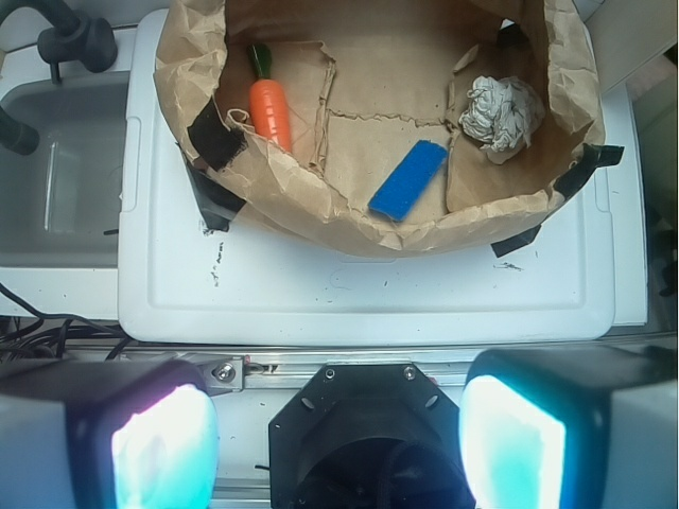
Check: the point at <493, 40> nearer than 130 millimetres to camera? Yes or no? No
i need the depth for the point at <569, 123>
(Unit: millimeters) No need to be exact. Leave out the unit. 190
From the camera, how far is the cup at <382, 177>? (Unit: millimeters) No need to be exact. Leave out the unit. Not visible
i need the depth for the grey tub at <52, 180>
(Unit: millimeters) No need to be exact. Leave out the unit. 349
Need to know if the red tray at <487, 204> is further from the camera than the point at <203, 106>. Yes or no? Not in this picture
